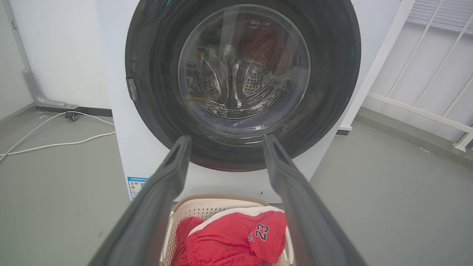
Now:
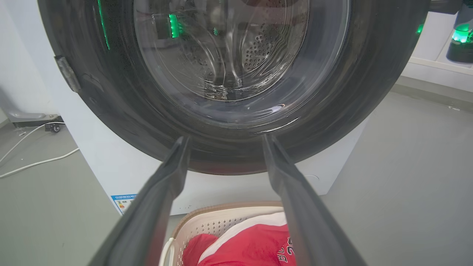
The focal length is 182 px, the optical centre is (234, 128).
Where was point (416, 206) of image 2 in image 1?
[370, 225]
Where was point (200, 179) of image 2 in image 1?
[199, 170]
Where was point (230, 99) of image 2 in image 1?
[229, 116]
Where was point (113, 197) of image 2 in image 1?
[128, 178]
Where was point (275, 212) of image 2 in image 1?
[251, 206]
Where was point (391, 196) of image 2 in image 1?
[351, 214]
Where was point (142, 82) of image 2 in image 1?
[174, 99]
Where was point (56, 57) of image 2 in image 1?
[127, 77]
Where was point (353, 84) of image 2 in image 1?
[313, 120]
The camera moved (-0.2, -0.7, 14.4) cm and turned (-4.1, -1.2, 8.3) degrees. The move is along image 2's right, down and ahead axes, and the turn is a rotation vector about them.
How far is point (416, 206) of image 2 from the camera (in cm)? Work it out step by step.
Same point in image 1: (370, 225)
Lens distortion: too large to triangulate
Depth by eye ≈ 57.3 cm
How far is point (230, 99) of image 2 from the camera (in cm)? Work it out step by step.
Same point in image 1: (229, 116)
Lens distortion: small
Corrected for the turn = (229, 116) rotated by (4.1, 1.2, -8.3) degrees = (230, 103)
Parallax in y = 103 - 99 = 4 px, too small to triangulate
Depth by eye ≈ 37.0 cm
